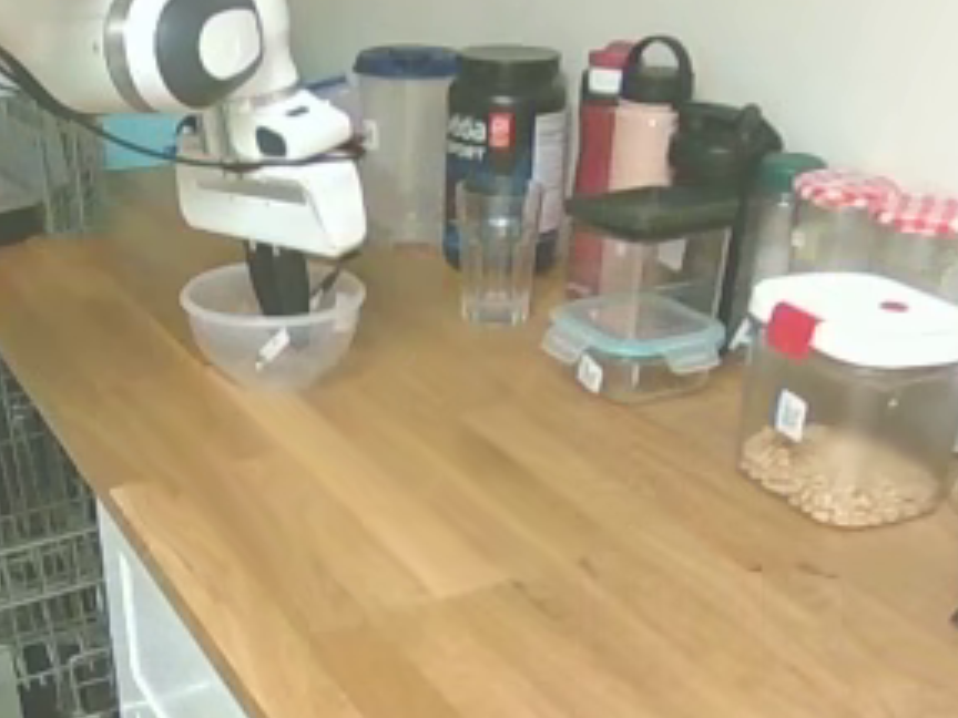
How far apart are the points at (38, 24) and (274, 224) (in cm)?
23.6
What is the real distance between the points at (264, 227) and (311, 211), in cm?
6.5
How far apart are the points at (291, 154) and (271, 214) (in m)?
0.080
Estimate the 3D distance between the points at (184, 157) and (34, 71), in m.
0.178
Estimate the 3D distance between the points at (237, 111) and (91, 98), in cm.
11.4
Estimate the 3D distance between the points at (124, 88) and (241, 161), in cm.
13.4
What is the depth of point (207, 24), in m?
0.910
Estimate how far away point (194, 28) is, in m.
0.902
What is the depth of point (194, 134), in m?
1.109
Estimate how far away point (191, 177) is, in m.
1.117
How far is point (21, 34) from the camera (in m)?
0.933
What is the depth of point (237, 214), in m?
1.094
